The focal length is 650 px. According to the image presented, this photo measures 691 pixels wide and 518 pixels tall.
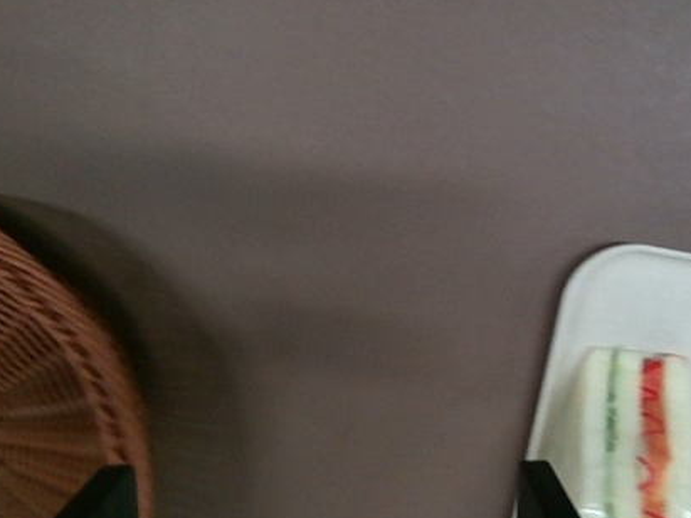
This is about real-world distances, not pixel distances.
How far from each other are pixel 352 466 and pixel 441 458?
0.051m

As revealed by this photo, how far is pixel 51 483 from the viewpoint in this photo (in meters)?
0.391

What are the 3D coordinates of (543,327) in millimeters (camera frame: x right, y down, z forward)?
(103, 35, 329)

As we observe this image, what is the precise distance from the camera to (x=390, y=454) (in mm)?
362

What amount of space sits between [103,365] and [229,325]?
7.0 cm

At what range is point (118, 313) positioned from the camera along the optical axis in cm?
37.9

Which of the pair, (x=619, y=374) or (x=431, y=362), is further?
(x=431, y=362)

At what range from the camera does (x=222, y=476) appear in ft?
1.270

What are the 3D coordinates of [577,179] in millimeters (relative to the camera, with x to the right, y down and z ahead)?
(114, -39, 310)

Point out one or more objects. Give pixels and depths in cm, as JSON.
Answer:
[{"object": "sandwich", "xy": [639, 433], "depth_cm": 29.1}]

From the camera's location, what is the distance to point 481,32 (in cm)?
30.6

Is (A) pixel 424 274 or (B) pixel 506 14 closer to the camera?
(B) pixel 506 14

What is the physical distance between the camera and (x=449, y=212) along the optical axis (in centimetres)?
32.7

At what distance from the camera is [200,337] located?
0.371 meters

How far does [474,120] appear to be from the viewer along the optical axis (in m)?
0.315

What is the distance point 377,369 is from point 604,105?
178 mm

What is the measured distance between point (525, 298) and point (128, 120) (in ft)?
0.746

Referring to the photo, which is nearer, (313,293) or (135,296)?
(313,293)
